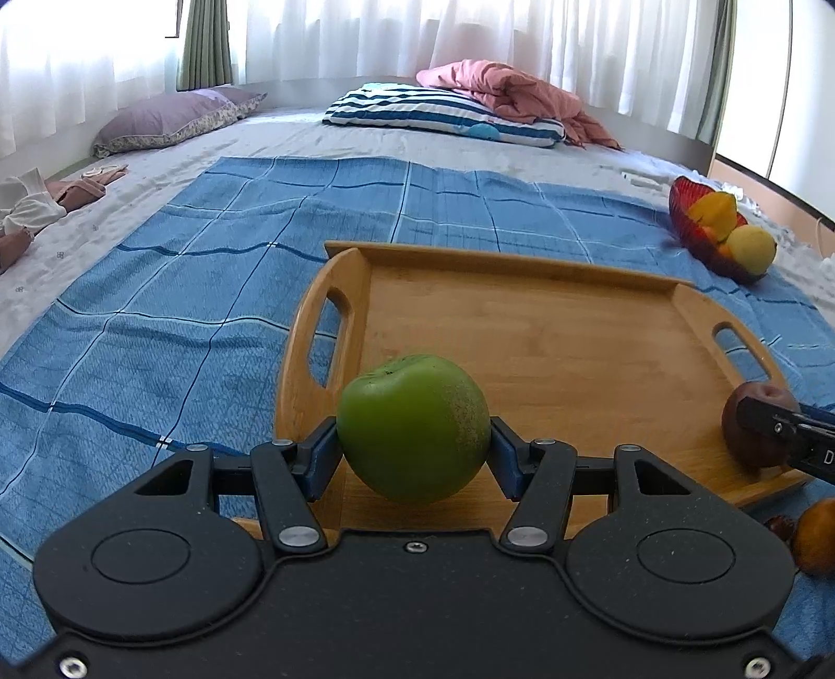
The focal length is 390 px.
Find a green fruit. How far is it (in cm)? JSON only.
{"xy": [413, 420], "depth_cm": 11.9}
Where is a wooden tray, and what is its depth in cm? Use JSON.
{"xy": [595, 359], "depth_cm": 25.4}
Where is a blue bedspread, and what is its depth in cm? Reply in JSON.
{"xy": [160, 350], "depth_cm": 23.1}
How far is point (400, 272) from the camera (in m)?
0.32
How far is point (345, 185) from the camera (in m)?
0.49
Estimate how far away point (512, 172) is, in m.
0.68
